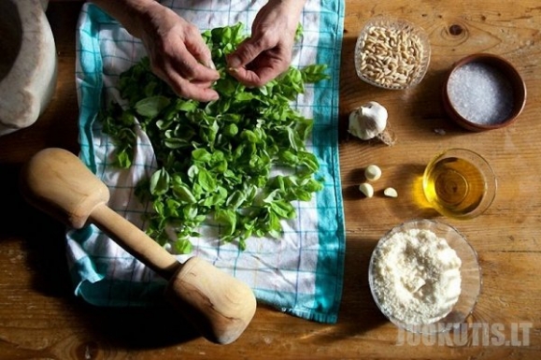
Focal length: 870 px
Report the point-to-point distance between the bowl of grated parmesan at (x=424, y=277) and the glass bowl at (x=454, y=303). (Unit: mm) Estimated: 51 mm.
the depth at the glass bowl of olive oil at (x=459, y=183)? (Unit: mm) It's 1123 mm away.
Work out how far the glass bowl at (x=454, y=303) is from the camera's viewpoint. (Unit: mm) I'd estimate 1073 mm.
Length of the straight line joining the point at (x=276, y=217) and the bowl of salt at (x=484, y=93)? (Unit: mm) Around 316 mm, point to point.
